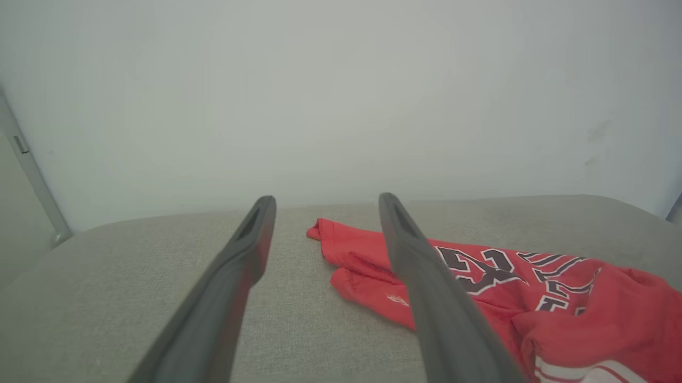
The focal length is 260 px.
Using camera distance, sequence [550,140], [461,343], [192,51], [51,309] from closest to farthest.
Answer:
[461,343]
[51,309]
[192,51]
[550,140]

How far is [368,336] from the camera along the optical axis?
0.242 meters

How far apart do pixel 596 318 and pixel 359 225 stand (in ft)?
0.918

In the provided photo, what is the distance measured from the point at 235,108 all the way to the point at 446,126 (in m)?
0.472

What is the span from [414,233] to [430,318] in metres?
0.027

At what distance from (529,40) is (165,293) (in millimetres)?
809

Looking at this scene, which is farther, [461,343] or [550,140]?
[550,140]

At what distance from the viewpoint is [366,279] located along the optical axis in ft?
0.941

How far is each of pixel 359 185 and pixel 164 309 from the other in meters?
0.458

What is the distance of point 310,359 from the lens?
223 mm

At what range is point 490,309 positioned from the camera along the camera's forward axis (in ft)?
0.800

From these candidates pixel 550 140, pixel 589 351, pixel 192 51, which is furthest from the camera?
pixel 550 140

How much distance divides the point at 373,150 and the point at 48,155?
697mm

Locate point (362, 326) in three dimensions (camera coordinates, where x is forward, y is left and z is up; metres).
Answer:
(0.251, -0.023, -0.138)

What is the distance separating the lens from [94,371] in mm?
210

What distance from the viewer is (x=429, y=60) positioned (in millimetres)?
548

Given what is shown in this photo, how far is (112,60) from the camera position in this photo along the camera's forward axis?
46.6cm

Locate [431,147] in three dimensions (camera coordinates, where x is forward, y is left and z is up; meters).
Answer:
(0.628, -0.223, 0.088)

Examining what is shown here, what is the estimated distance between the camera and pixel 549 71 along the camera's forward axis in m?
0.596

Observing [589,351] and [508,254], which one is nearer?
[589,351]

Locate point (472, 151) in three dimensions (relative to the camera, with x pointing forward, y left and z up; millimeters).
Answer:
(650, -336, 81)

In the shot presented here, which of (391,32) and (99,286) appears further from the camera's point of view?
(391,32)

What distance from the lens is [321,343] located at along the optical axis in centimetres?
23.6
